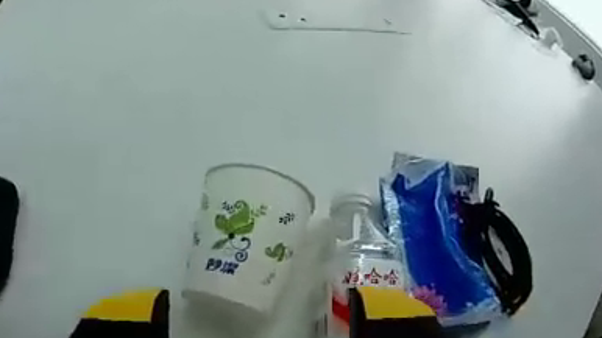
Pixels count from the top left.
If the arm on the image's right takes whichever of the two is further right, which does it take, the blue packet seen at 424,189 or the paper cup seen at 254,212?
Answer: The blue packet
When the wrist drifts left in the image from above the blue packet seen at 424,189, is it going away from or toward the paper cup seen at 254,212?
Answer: Toward
